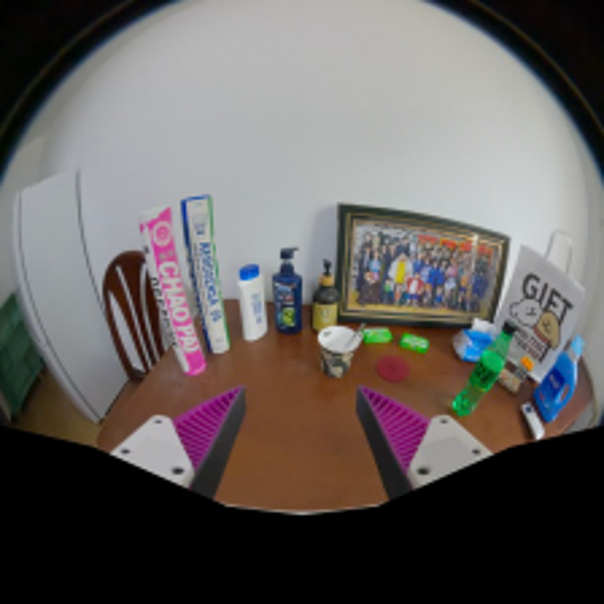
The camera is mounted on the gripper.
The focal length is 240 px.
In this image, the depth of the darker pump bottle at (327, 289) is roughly 62 cm.
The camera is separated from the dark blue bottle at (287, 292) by 61 cm.
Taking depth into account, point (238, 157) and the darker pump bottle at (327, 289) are 49 cm apart.
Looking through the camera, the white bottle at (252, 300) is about 59 cm away.
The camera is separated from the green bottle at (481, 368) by 34 cm.
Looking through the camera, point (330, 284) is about 62 cm away.
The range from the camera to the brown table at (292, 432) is 41 cm.
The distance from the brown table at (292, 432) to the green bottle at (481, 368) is 39 cm.
